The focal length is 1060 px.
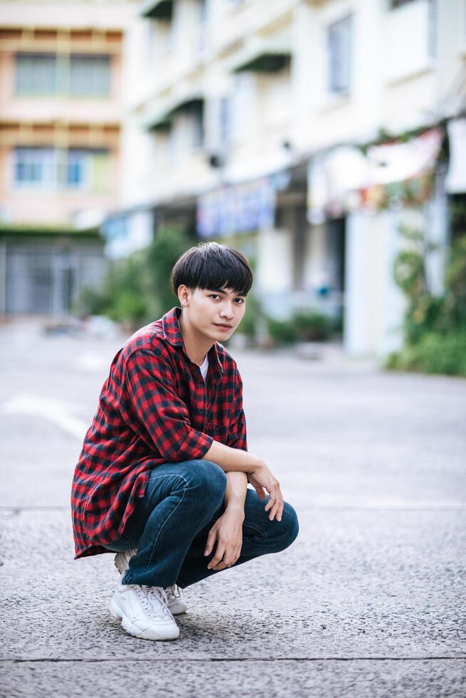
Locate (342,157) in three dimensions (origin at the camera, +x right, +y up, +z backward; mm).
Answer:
(1925, 3380, -18672)

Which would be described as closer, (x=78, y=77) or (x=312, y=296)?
(x=312, y=296)

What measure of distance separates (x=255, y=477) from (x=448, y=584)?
43.2 inches

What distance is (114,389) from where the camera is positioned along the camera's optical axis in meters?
3.31

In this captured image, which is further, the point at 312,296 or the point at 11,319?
the point at 11,319

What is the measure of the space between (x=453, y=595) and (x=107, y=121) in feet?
128

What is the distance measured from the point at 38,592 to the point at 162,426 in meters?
1.02

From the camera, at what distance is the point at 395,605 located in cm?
371

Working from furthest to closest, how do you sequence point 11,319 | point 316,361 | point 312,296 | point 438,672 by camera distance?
point 11,319 → point 312,296 → point 316,361 → point 438,672

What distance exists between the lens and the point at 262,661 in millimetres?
3033

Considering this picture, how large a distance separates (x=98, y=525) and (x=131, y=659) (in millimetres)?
426

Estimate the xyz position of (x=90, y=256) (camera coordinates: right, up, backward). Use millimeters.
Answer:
(-5181, 3347, -38469)

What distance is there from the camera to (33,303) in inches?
1513

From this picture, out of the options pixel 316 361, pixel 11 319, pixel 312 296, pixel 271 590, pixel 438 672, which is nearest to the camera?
pixel 438 672

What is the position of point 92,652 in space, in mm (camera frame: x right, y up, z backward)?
(-409, -882, -3084)

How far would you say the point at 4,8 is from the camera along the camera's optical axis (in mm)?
40875

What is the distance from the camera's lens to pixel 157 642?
3.20 m

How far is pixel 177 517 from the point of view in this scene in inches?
124

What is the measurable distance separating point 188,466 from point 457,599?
1.22 meters

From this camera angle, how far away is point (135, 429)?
3.27 metres

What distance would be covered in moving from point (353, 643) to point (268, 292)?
813 inches

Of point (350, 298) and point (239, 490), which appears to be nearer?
point (239, 490)

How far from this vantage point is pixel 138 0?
38.7 m
